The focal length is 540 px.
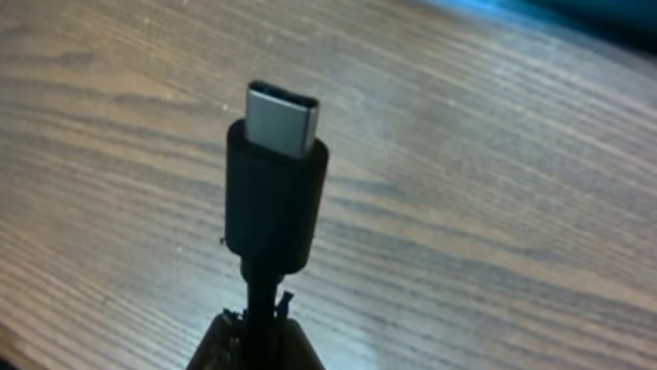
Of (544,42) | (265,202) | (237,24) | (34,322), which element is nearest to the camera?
(265,202)

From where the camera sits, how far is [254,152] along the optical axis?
8.2 centimetres

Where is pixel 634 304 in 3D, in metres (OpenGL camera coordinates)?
(0.136, -0.053, -0.262)

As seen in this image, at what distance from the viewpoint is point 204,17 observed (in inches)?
10.69

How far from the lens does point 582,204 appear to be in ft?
0.844

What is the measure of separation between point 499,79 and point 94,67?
212mm

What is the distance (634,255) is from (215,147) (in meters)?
0.202

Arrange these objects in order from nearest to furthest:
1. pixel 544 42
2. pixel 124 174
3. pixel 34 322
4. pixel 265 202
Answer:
pixel 265 202, pixel 544 42, pixel 124 174, pixel 34 322

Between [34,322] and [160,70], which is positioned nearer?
[160,70]

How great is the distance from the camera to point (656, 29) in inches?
9.44

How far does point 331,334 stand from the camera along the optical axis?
28.9 cm

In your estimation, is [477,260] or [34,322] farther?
[34,322]

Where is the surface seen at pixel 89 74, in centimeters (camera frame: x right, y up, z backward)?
(-13.5, 6.2, -28.8)

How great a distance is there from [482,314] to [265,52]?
6.53 inches

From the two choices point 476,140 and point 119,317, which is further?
point 119,317

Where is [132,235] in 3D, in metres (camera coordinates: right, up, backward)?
(-0.112, -0.029, -0.300)

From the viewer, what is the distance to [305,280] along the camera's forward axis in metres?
0.286

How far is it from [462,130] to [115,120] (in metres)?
0.183

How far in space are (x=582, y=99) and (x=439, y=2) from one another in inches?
3.00

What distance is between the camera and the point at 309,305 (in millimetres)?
289

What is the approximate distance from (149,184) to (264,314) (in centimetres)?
22.3

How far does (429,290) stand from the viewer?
0.906ft

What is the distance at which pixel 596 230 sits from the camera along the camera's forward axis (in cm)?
25.8
